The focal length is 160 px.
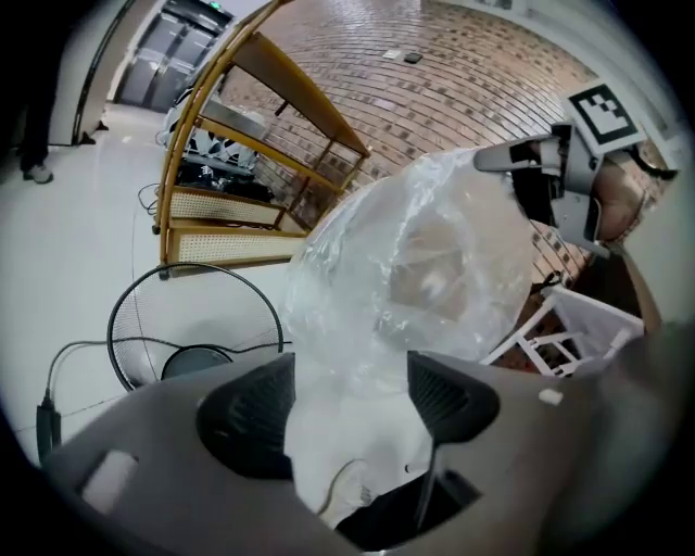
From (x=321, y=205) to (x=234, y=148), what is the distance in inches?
32.69

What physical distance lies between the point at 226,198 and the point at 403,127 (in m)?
0.88

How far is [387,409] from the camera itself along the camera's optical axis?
1.342ft

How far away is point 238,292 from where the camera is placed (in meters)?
0.52

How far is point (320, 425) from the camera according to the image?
1.117 feet

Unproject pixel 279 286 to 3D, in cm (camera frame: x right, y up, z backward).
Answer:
(-31.5, -4.0, -68.3)

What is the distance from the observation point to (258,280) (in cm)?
62.4

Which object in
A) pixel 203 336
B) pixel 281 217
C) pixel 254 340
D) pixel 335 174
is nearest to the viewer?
pixel 203 336

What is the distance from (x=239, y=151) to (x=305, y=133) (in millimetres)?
512

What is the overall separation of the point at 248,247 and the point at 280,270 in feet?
0.75

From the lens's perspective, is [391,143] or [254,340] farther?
[391,143]

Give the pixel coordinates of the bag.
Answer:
(422, 262)

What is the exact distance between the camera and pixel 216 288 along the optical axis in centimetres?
46.5

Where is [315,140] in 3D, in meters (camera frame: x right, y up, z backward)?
(-0.219, 0.820, -0.810)

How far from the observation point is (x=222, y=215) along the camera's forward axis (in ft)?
2.03

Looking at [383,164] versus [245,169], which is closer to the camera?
[383,164]

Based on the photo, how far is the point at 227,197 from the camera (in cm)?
57.7

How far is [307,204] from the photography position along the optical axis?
0.90 meters
